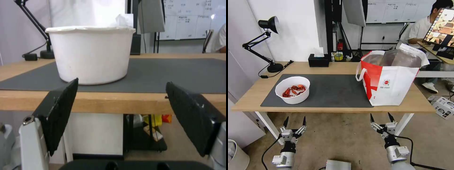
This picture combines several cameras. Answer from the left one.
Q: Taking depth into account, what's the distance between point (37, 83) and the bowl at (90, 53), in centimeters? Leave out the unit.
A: 16.5
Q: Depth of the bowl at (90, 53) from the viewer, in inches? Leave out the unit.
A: 10.0
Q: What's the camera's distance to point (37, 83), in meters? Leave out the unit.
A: 0.300
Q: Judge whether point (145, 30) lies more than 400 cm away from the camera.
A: No.
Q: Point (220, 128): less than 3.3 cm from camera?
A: No.
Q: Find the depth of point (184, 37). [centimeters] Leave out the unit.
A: 273.9
